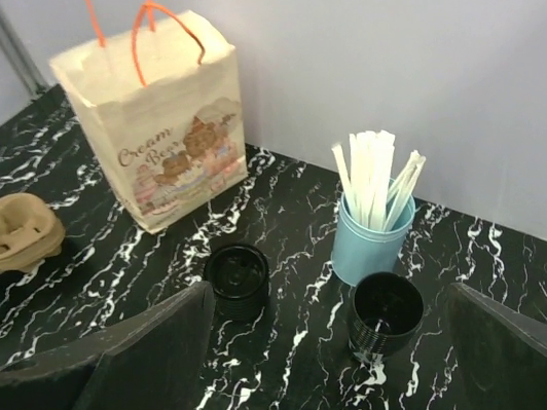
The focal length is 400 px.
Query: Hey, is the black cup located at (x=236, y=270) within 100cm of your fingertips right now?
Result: yes
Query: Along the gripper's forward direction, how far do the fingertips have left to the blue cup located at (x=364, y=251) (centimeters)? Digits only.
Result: 27.5
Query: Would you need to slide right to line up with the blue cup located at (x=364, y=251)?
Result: yes
